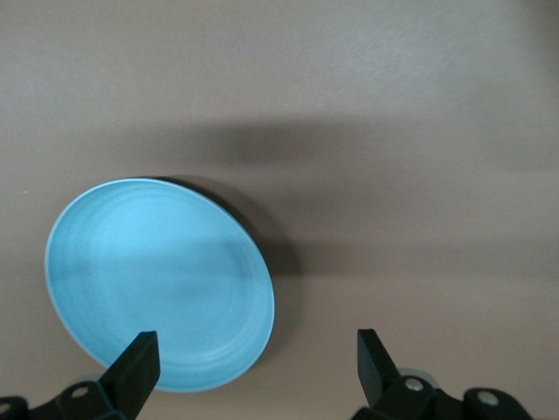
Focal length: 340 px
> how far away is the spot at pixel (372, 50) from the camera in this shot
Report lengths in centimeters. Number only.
22.7
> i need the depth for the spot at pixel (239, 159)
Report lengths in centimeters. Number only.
26.3
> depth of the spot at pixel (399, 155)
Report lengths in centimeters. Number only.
24.4
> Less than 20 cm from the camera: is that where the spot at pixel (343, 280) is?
nope
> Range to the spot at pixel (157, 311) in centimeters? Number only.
31.6
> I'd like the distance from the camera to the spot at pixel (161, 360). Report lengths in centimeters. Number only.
32.8
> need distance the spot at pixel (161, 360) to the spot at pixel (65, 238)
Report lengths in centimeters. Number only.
14.6
